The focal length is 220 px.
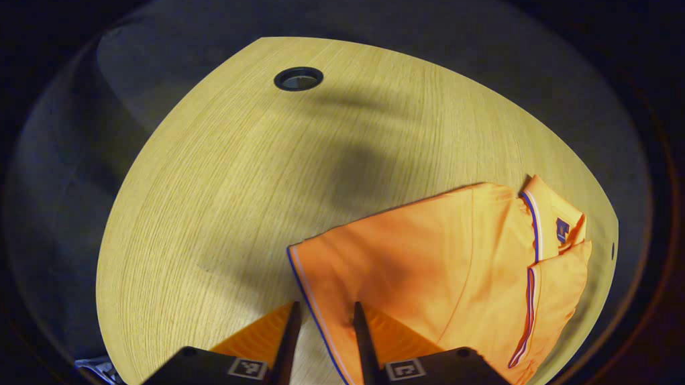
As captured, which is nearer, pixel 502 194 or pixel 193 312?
pixel 193 312

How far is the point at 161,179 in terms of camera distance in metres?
0.160

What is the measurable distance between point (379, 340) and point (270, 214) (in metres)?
0.122

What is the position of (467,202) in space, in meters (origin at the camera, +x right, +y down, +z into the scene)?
(0.113, 0.006, 0.169)

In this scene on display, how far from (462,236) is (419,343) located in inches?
4.42

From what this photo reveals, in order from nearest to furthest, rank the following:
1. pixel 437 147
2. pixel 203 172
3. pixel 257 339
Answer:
1. pixel 257 339
2. pixel 203 172
3. pixel 437 147

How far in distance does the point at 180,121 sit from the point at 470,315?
14.80 inches

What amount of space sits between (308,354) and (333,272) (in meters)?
0.079

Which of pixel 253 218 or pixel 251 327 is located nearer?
pixel 251 327

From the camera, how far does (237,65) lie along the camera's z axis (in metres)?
0.230

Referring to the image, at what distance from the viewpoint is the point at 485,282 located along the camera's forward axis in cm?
14.3

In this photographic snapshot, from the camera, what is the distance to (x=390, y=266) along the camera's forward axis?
0.482ft

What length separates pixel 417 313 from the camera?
133 mm

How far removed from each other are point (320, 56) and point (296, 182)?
0.220 metres

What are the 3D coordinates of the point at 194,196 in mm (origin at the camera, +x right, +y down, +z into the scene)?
(-128, 0, 156)

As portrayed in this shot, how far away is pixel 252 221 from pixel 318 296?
81mm

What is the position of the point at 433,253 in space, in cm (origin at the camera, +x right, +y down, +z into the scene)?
(7.3, 5.2, 15.2)

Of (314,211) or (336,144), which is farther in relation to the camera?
(336,144)

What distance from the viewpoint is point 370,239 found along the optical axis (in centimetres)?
15.4

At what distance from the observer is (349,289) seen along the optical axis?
13.8 centimetres

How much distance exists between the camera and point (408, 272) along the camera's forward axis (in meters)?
0.145

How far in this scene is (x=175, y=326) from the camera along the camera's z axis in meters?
0.110

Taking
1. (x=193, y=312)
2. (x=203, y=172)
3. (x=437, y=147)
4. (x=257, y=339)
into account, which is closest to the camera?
(x=257, y=339)
